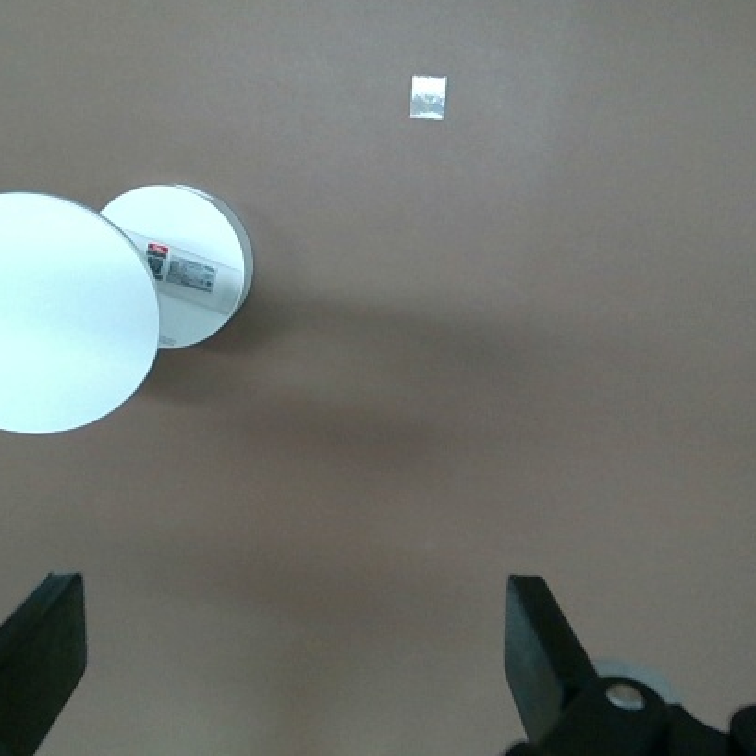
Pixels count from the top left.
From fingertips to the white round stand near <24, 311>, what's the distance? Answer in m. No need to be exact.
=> That's about 0.22 m.
